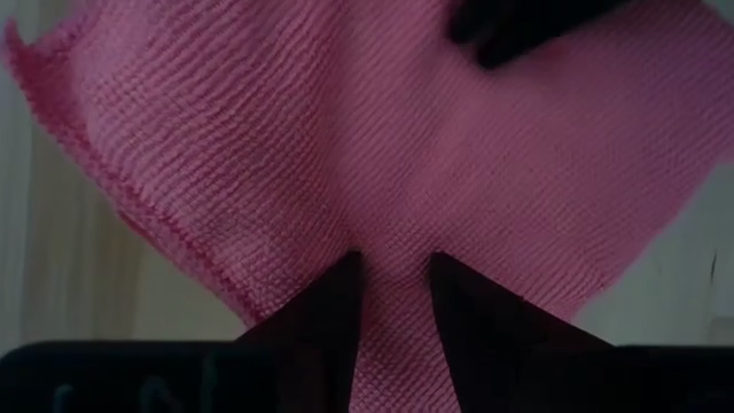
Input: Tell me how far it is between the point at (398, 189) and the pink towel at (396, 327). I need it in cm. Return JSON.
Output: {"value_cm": 4.0}
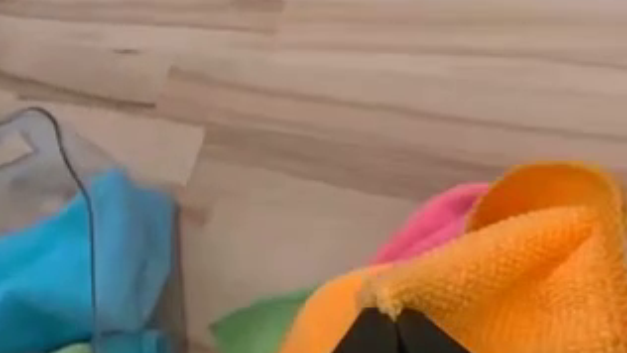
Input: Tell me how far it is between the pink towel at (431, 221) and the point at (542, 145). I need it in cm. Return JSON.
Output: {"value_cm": 7.1}
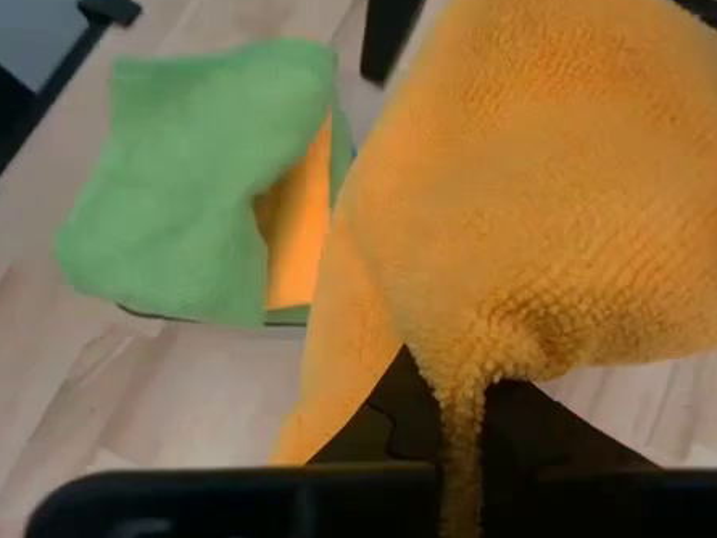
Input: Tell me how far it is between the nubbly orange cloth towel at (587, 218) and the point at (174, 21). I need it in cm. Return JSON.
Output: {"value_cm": 50.2}
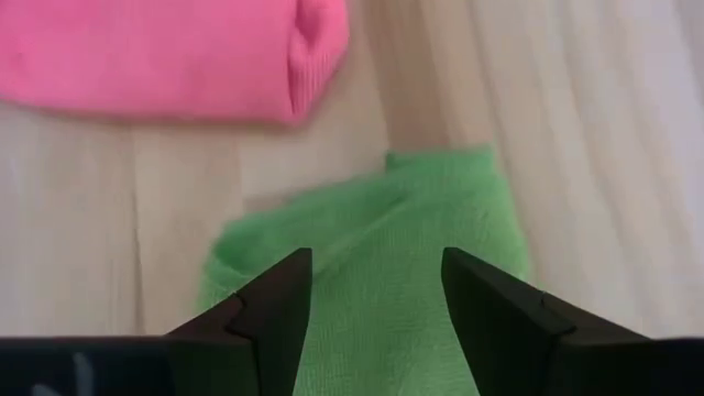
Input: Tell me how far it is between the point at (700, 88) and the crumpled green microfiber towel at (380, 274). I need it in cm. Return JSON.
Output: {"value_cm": 16.5}
